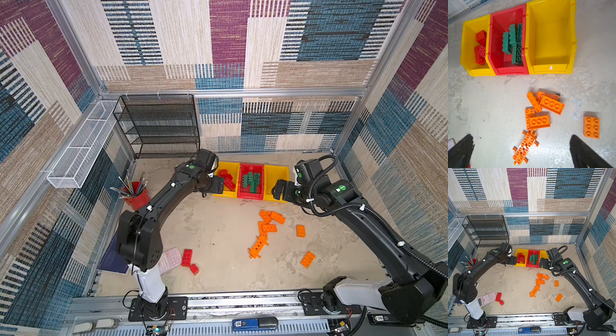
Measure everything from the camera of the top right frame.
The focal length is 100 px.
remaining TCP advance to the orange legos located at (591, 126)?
Approx. 116 millimeters

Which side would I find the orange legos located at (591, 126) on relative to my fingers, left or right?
Right

